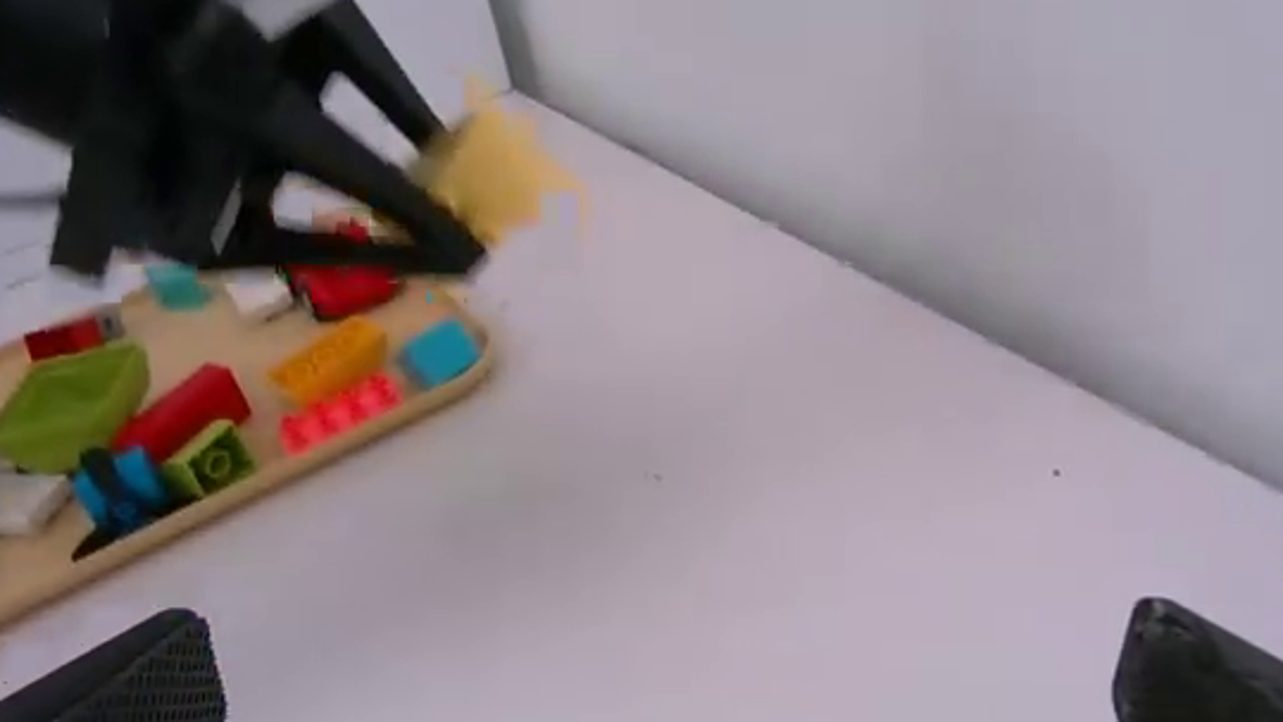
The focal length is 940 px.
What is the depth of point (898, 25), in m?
0.47
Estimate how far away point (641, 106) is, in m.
0.72
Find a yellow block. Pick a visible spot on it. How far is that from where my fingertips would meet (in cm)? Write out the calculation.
Where the fingertips would meet: pixel (664, 656), depth ≈ 9.5 cm
Yellow block: pixel (346, 356), depth ≈ 51.1 cm
Forward = object depth - fingertip depth = 51.1 - 9.5 = 41.6 cm
Right of the fingertips ≈ -17.1 cm
Down from the fingertips ≈ -1.2 cm
Distance = sqrt(forward^2 + right^2 + down^2) = sqrt(41.6^2 + (-17.1)^2 + (-1.2)^2) = 45.0 cm
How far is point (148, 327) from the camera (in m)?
0.62
